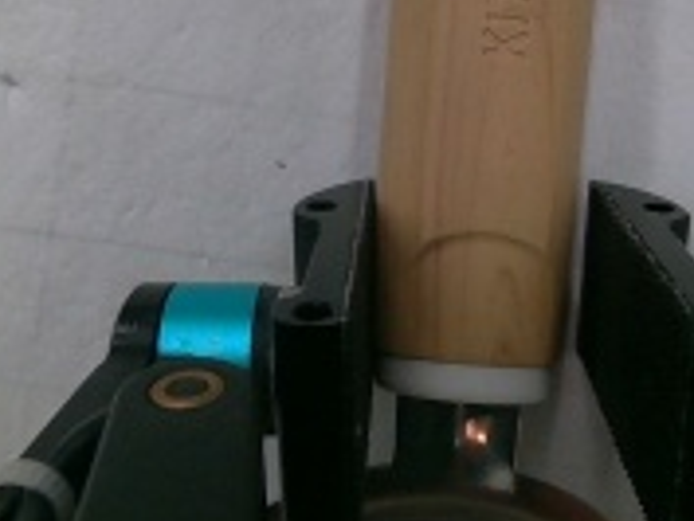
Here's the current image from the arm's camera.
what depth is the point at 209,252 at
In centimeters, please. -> about 11.1 centimeters
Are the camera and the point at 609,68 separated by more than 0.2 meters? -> nope
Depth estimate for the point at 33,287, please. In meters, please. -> about 0.113 meters
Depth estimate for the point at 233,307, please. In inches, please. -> about 3.0 inches
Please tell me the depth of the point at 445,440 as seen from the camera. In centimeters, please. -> about 8.2 centimeters
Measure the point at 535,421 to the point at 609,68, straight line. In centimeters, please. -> about 4.6 centimeters
